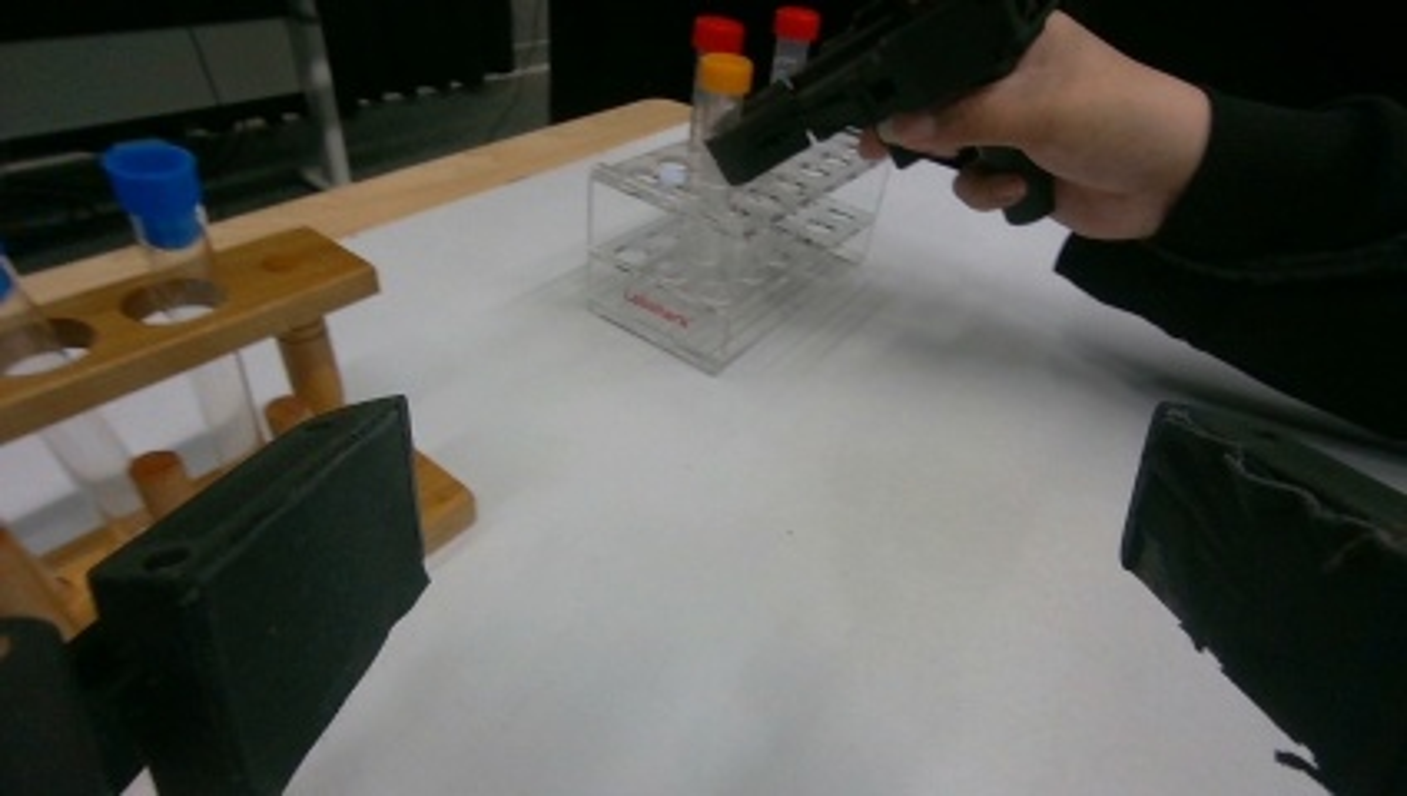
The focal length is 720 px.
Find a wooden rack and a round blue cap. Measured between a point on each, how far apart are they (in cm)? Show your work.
Wooden rack: at (287, 276), depth ≈ 19.6 cm
Round blue cap: at (147, 167), depth ≈ 16.0 cm
Gap in the image plane ≈ 2.2 cm
Depth gap = 19.6 - 16.0 = 3.6 cm
Straight-line distance = √(gap in the image plane² + depth gap²) = √(2.2² + 3.6²) = 4.2 cm
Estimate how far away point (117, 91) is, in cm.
134.6
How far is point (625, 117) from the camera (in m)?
0.643
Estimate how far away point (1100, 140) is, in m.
0.273
